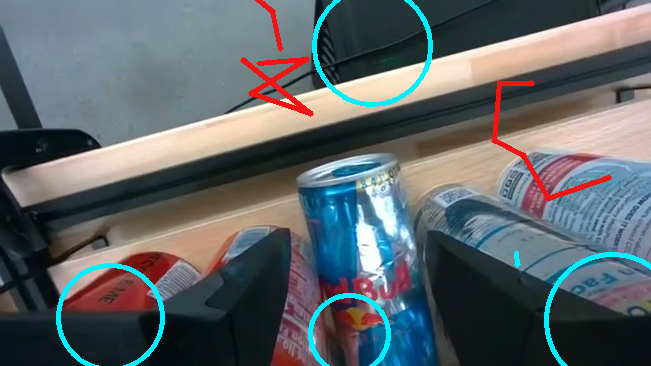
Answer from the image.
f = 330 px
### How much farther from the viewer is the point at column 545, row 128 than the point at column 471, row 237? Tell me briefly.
0.050 meters.

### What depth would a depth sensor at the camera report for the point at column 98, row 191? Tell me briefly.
0.219 meters.

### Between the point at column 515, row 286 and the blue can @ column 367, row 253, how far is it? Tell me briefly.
Roughly 0.087 meters.

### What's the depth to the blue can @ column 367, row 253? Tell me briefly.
Around 0.151 meters.

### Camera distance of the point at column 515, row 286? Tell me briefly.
Close to 0.067 meters.

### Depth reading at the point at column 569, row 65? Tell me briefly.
Roughly 0.207 meters.

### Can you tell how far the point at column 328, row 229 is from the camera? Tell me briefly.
Around 0.153 meters.

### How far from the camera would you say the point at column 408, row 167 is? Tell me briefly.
Approximately 0.196 meters.

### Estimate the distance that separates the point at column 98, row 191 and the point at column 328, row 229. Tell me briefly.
It comes to 0.169 meters.

